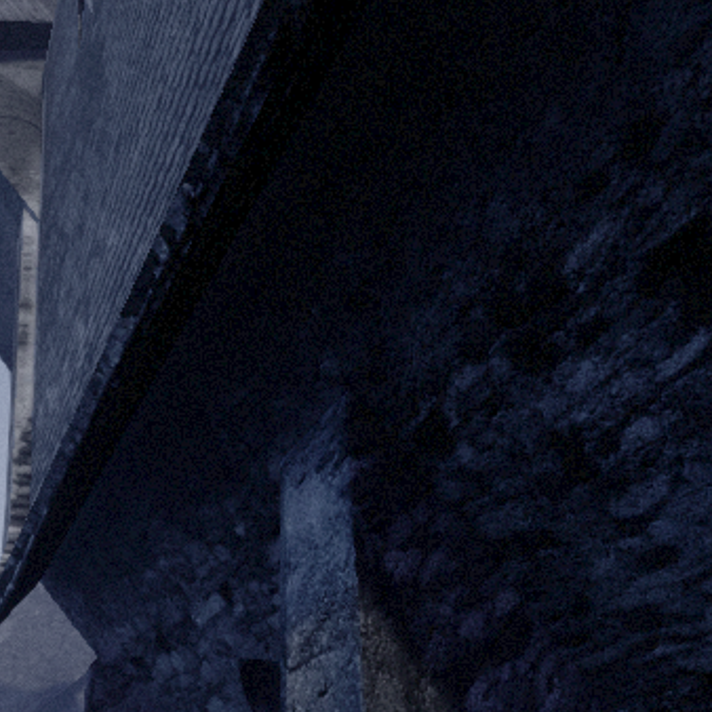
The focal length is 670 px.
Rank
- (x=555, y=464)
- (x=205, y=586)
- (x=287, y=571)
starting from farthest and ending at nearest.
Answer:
(x=205, y=586) > (x=287, y=571) > (x=555, y=464)

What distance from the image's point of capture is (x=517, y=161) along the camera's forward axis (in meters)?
2.52

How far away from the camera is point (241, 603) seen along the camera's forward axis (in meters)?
4.38

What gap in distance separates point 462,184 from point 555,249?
0.41m

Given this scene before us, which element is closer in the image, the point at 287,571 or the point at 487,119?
the point at 487,119

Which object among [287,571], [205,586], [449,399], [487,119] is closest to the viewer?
[487,119]

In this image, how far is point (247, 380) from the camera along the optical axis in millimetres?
3616

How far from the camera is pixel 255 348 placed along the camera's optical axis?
11.5 feet

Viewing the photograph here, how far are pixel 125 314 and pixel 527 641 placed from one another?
7.64 feet

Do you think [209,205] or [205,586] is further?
[205,586]

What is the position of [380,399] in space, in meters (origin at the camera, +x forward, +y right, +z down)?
(3.16, 0.10, 0.22)

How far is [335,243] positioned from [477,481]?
121 centimetres

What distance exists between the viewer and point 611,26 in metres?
2.26

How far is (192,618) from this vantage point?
4827mm

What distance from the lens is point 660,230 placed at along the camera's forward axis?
234cm

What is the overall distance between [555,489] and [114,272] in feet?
10.4

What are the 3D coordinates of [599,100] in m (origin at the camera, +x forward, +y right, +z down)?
(2.33, 0.73, -0.75)

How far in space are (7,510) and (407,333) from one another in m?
5.36

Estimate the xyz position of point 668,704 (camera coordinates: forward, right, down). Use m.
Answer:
(2.81, 1.33, 1.50)

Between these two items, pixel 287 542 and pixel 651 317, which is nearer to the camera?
pixel 651 317

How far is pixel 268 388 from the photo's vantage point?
11.6ft

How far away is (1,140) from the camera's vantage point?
891 centimetres

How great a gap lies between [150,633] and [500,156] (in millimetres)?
4683
